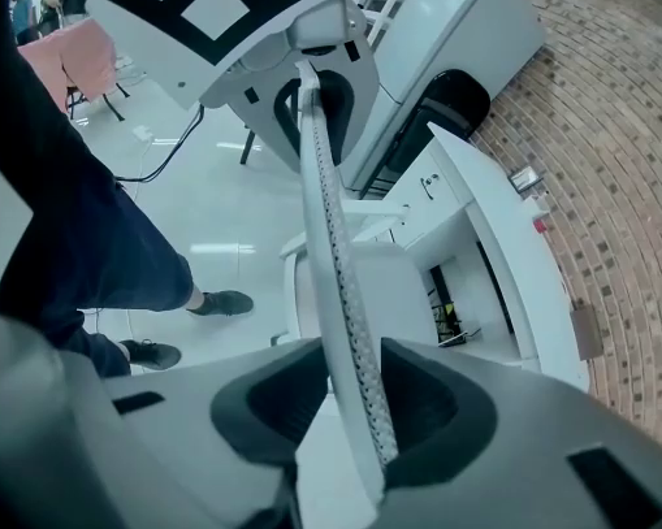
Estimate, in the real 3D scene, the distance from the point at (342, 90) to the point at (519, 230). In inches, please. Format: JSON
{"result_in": 28.7}

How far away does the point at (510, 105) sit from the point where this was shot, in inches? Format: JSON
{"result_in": 23.2}

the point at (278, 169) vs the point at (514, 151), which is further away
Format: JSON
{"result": "point at (278, 169)"}

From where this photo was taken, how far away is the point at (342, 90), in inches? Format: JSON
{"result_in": 4.3}

